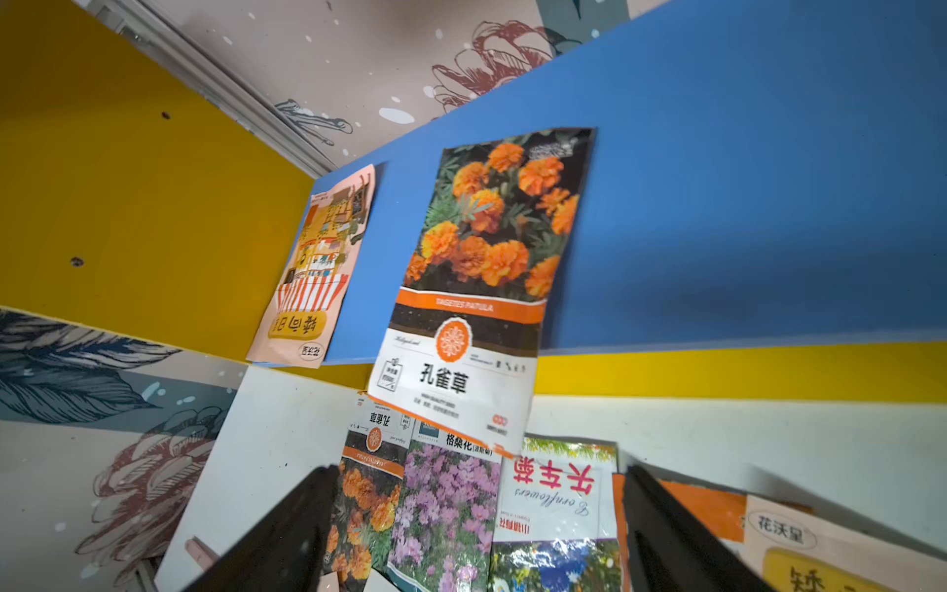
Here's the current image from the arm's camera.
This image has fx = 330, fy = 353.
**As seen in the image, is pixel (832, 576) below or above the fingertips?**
In the image, pixel (832, 576) is below the fingertips.

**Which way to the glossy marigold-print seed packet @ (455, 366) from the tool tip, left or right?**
My answer: left.

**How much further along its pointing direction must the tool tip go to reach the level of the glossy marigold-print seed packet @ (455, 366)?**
It's 83 millimetres.

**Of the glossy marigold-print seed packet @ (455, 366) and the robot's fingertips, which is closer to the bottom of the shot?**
The robot's fingertips are closer to the bottom edge than the glossy marigold-print seed packet @ (455, 366).

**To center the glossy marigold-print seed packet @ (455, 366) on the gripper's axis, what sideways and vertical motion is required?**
Move the gripper 12 millimetres left and 27 millimetres down.

